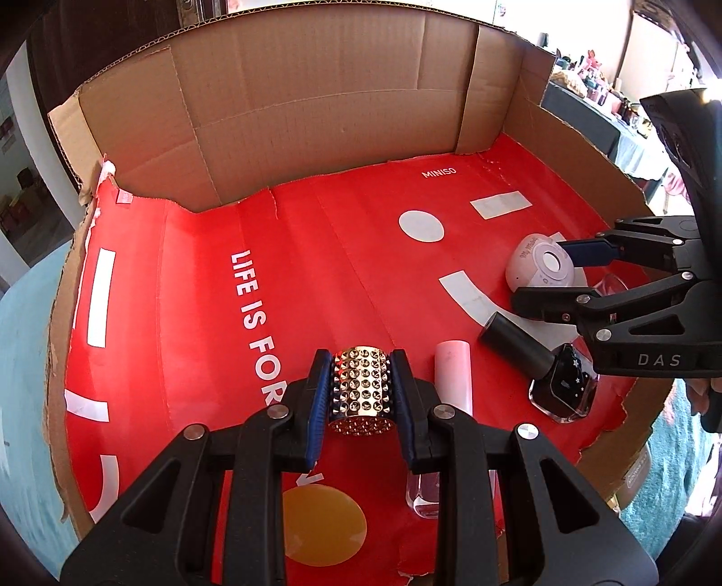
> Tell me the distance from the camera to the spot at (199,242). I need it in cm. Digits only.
16.4
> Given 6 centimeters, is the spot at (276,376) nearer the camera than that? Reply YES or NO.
NO
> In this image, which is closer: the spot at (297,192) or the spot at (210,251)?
spot at (210,251)
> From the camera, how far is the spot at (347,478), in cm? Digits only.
9.8
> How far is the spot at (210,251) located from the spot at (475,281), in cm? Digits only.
16.7
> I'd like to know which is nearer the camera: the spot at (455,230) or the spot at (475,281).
spot at (475,281)
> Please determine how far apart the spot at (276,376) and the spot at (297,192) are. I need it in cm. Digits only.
12.8
